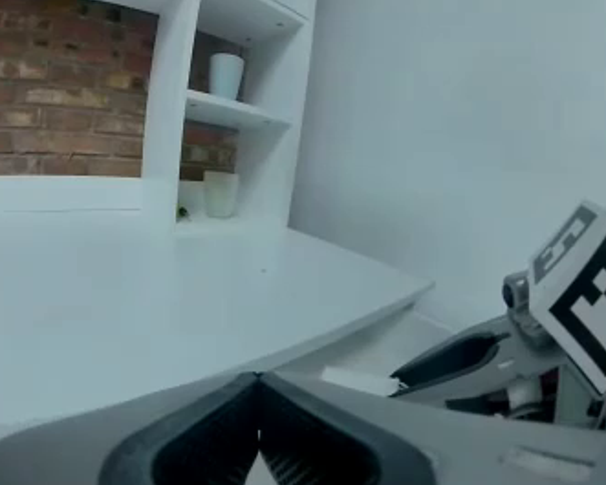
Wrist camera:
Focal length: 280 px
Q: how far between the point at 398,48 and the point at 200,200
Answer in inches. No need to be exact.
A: 30in.
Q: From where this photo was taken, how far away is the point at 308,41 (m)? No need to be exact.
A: 0.58m.
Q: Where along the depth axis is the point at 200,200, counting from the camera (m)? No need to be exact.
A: 0.70m.
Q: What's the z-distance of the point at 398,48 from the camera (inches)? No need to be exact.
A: 29in.
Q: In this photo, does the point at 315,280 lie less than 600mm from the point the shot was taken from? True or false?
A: True.
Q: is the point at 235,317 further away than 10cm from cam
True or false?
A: True.
